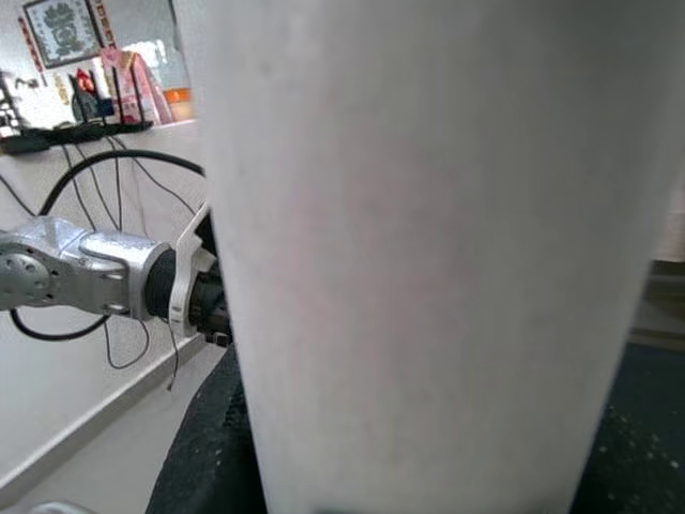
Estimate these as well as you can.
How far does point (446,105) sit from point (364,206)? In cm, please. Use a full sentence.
Measured point to point, point (364,206) and point (446,105) are 1.4 cm apart.
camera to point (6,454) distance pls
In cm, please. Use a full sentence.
Point (6,454) has a depth from the camera of 105.4 cm.
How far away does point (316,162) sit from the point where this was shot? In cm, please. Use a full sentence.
From where the picture was taken, point (316,162) is about 5.1 cm away.
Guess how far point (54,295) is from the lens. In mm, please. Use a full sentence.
Along the camera's viewing axis, point (54,295) is 320 mm out.
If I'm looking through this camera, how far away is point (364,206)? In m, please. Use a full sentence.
Looking through the camera, point (364,206) is about 0.051 m away.
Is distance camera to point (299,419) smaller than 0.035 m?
nope
